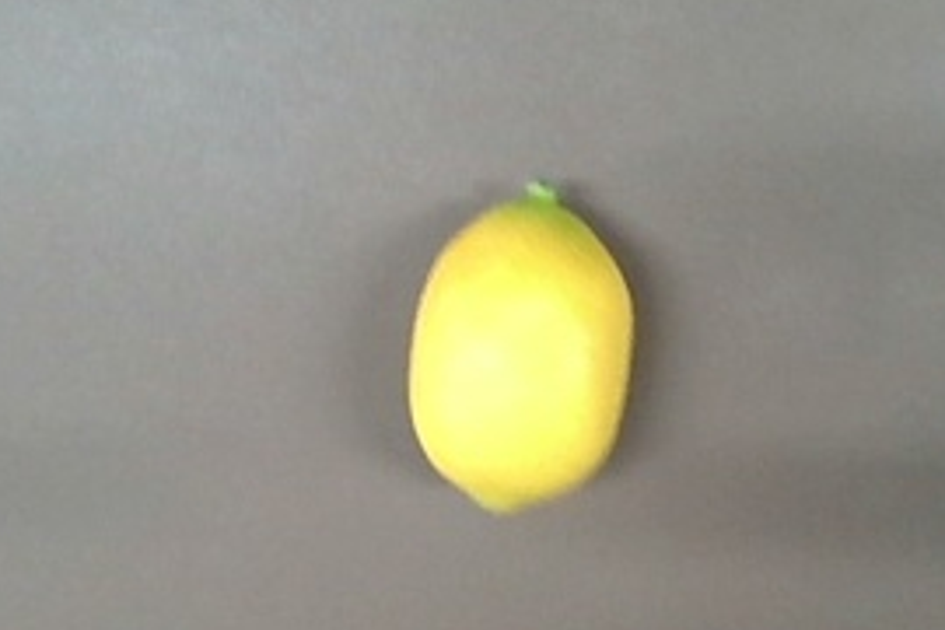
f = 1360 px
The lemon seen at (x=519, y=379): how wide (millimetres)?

That'd be about 60 mm.

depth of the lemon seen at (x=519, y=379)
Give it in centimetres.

Approximately 36.2 cm.

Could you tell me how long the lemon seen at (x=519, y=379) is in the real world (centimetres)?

around 8.7 cm

